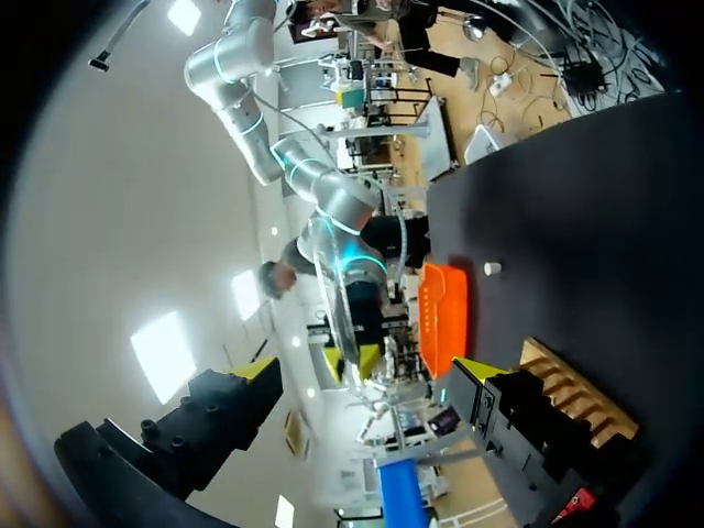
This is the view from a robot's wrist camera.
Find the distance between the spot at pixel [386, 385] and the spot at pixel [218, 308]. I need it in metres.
I'd say 2.39m.
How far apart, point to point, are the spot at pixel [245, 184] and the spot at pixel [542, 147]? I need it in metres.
It comes to 3.99m.
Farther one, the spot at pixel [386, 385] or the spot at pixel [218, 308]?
The spot at pixel [386, 385] is the farther one.
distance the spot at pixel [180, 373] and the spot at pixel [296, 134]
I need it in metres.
I'd say 5.57m.
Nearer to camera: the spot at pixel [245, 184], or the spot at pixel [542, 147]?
The spot at pixel [542, 147] is nearer.
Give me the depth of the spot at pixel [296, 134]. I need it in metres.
It's roughly 4.89m from the lens.
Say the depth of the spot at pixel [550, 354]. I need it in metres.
Depth: 0.23m.
